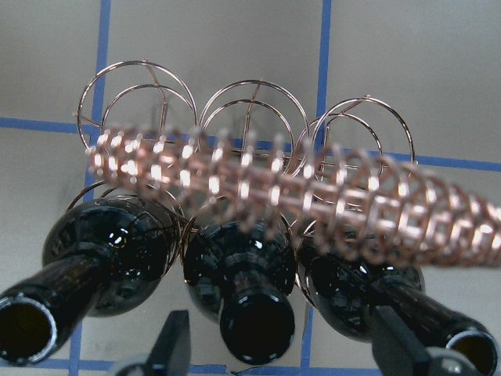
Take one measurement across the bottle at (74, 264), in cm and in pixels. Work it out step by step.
True size ≈ 5.9 cm
Edges: (53, 227), (103, 316)
Size in the image = sqrt((103 - 53)^2 + (316 - 227)^2) = 102 px
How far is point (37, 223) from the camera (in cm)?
36.3
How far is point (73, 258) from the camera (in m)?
0.158
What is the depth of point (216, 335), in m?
0.377
